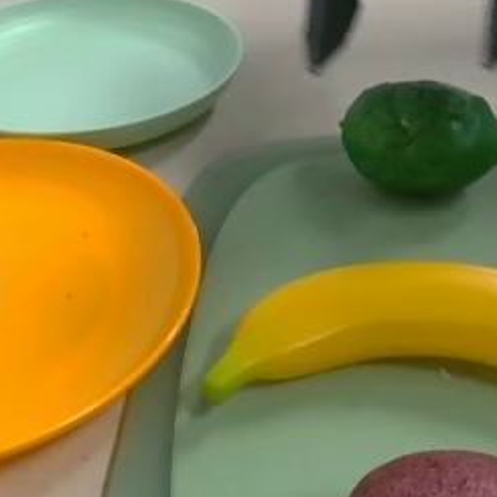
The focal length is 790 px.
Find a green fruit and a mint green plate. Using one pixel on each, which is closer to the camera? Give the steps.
Green fruit: pixel (418, 138), depth: about 34.5 cm
Mint green plate: pixel (112, 69), depth: about 49.2 cm
Compare the depths: 34.5 < 49.2
Answer: green fruit
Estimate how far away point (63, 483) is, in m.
0.246
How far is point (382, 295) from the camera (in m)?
0.276
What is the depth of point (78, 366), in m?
0.285
